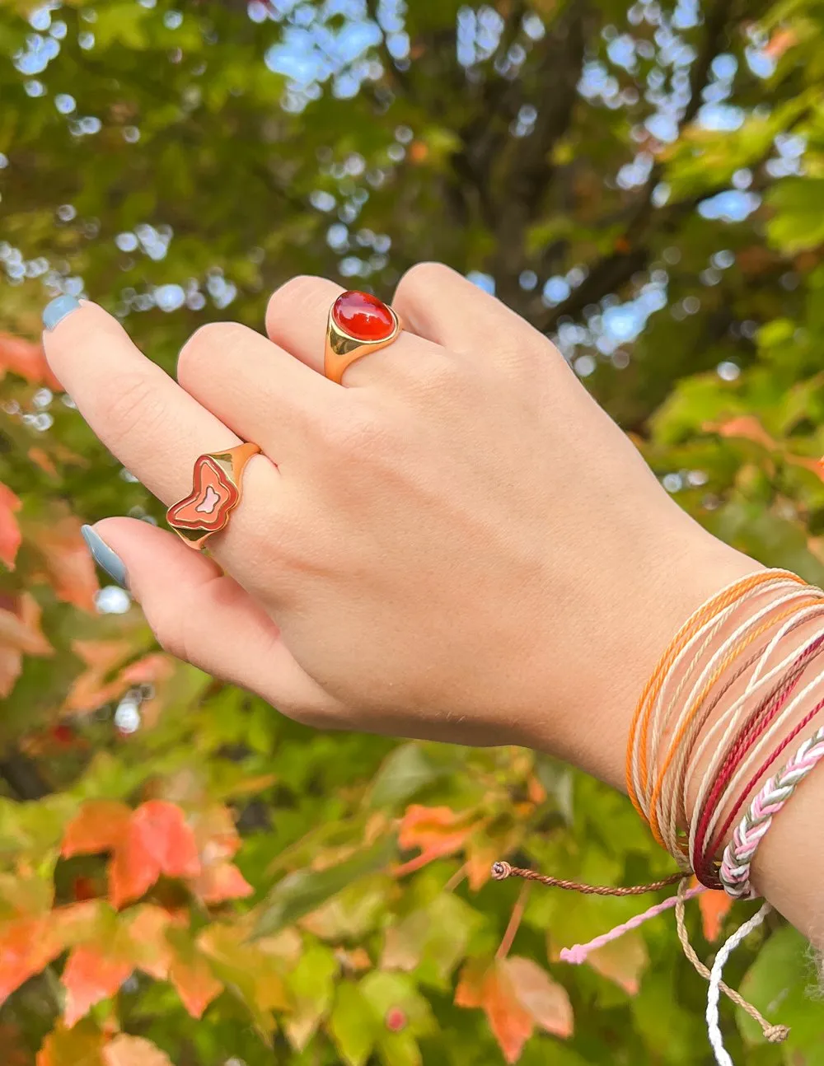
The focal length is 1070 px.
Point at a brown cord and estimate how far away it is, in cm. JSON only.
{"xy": [576, 885], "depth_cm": 24.5}
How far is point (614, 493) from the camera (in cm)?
24.7
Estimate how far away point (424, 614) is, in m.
0.23
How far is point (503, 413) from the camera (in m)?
0.25
